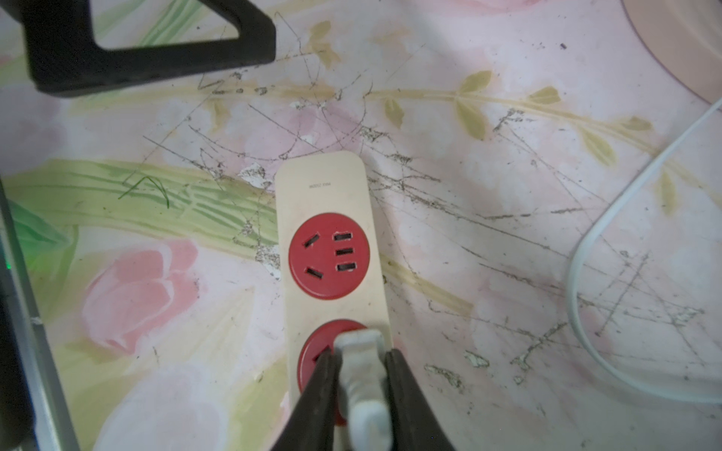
Only counting the approach direction, the power strip is forward of the fingertip plane by 5.4 cm.
Getting the TCP in line with the power strip takes 1.7 cm left and 4.6 cm up.
The gap from the gripper tips to the white plug is around 2.6 cm.
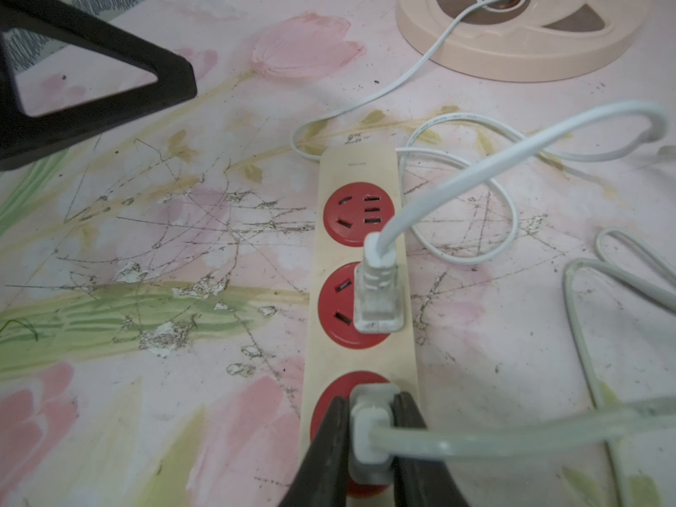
Only counting the approach direction, the power strip seen at (x=358, y=169) is forward of the fingertip plane by 10.1 cm.
Getting the TCP in line with the power strip seen at (x=358, y=169) takes 0.6 cm left and 5.3 cm up.
The gap from the gripper tips to the white plug seen at (x=377, y=290) is around 3.8 cm.
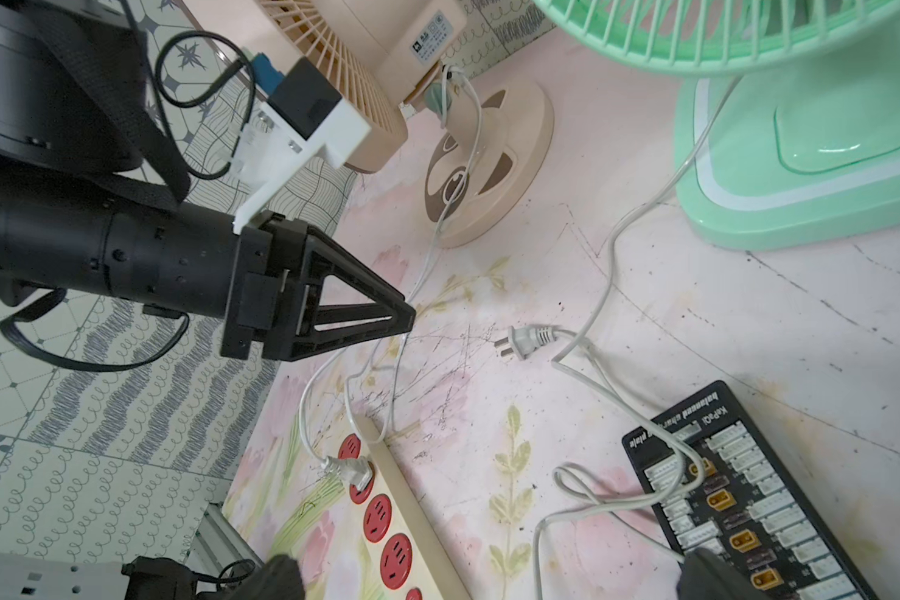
Only counting the approach direction, the white plug seen at (x=348, y=471) is forward of the fingertip plane by 22.1 cm.
